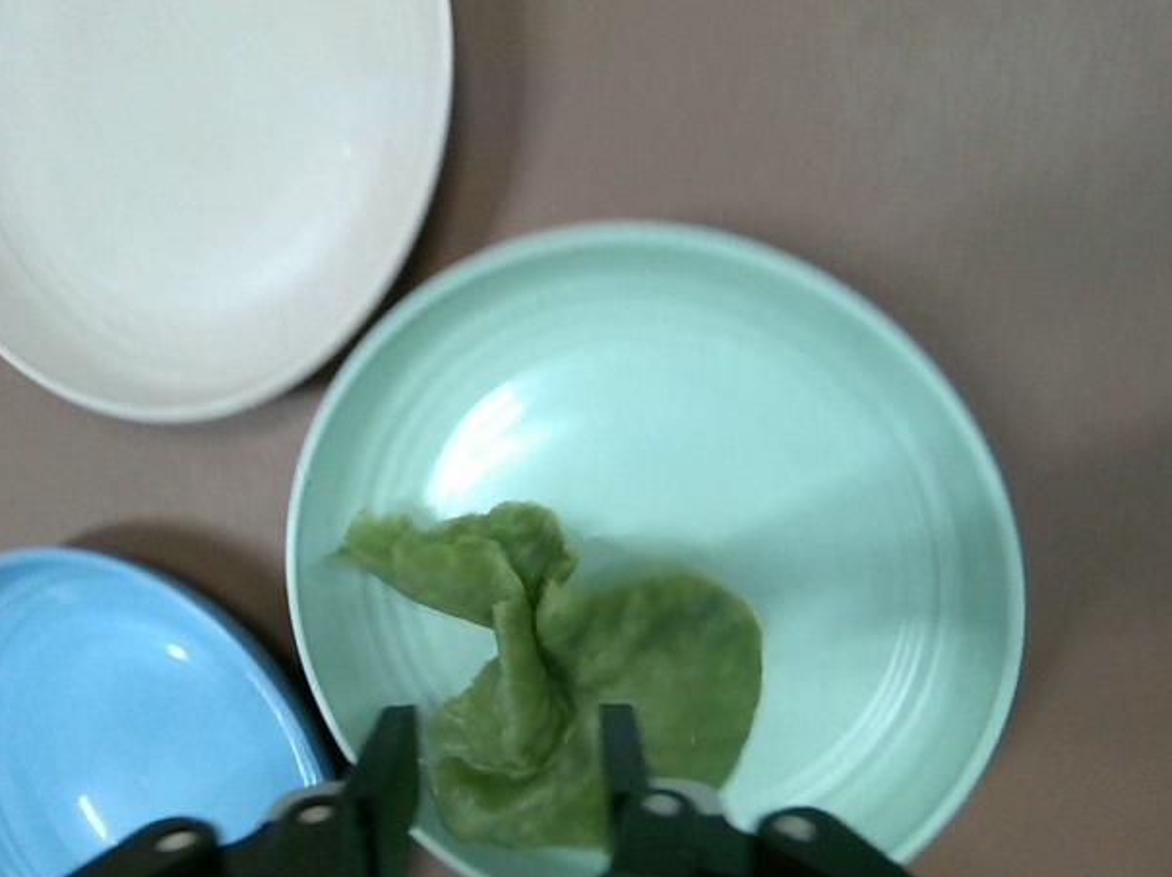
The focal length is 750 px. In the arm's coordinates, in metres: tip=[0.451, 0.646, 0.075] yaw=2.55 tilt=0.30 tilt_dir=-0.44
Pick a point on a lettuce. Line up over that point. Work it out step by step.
Lettuce: at (553, 686)
Where the gripper would land: (562, 660)
Error right in the picture ≈ -0.003 m
Error up in the picture ≈ -0.008 m
Picture right, in the arm's axes = (cos(yaw), sin(yaw)) = (cos(2.55), sin(2.55)) = (-0.830, 0.558)
Picture up, in the arm's axes = (-sin(yaw), cos(yaw)) = (-0.558, -0.830)
Move = error right · picture right + error up · picture up = -0.003 · (-0.830, 0.558) + (-0.008) · (-0.558, -0.830) = (0.007, 0.005) m
New position = tip + move = (0.451, 0.646) + (0.007, 0.005) = (0.458, 0.651) m
Length of the move = √(0.007² + 0.005²) = 0.009 m
Already lined up (within 0.02 m)? 0.009 < 0.02, so yes
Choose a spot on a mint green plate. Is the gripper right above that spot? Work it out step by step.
Mint green plate: at (843, 446)
Where the gripper would land: (562, 660)
Error right in the picture ≈ 0.071 m
Error up in the picture ≈ 0.057 m
Picture right, in the arm's axes = (cos(yaw), sin(yaw)) = (cos(2.55), sin(2.55)) = (-0.830, 0.558)
Picture up, in the arm's axes = (-sin(yaw), cos(yaw)) = (-0.558, -0.830)
Move = error right · picture right + error up · picture up = 0.071 · (-0.830, 0.558) + 0.057 · (-0.558, -0.830) = (-0.091, -0.008) m
New position = tip + move = (0.451, 0.646) + (-0.091, -0.008) = (0.360, 0.638) m
Length of the move = √((-0.091)² + (-0.008)²) = 0.091 m
Lined up (within 0.02 m)? 0.091 ≥ 0.02, so no
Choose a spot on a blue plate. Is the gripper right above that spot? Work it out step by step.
Blue plate: at (68, 699)
Where the gripper would land: (562, 660)
Error right in the picture ≈ -0.206 m
Error up in the picture ≈ -0.048 m
Picture right, in the arm's axes = (cos(yaw), sin(yaw)) = (cos(2.55), sin(2.55)) = (-0.830, 0.558)
Picture up, in the arm's axes = (-sin(yaw), cos(yaw)) = (-0.558, -0.830)
Move = error right · picture right + error up · picture up = -0.206 · (-0.830, 0.558) + (-0.048) · (-0.558, -0.830) = (0.198, -0.075) m
New position = tip + move = (0.451, 0.646) + (0.198, -0.075) = (0.649, 0.571) m
Length of the move = √(0.198² + (-0.075)²) = 0.212 m
Lined up (within 0.02 m)? 0.212 ≥ 0.02, so no
